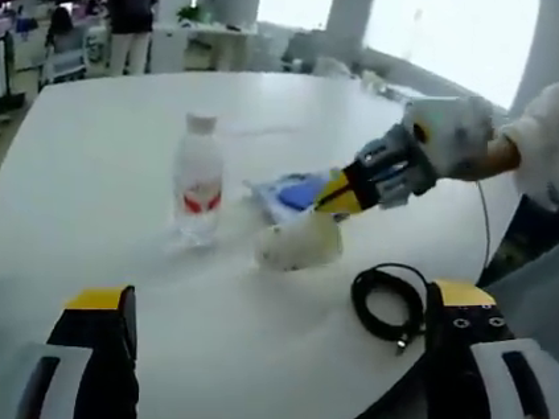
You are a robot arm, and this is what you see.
Compute the real length of the cup.
A) 0.05 m
B) 0.10 m
C) 0.21 m
B
Identify whichever of the blue-and-white flat packet and the bottle lies farther from the camera.
A) the blue-and-white flat packet
B) the bottle
A
